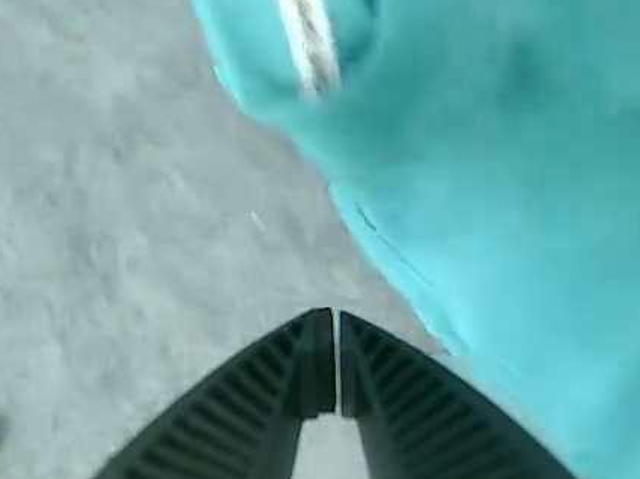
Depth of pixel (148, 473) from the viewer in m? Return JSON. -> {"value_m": 0.091}
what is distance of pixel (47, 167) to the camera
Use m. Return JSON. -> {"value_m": 0.203}
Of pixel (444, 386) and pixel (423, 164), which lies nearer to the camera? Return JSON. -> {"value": "pixel (444, 386)"}
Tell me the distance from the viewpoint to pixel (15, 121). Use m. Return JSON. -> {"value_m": 0.202}
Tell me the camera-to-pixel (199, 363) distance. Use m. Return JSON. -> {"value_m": 0.196}
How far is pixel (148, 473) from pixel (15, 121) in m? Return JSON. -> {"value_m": 0.143}
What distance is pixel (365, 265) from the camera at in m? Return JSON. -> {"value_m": 0.180}
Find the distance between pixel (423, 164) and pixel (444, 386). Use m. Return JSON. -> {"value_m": 0.058}
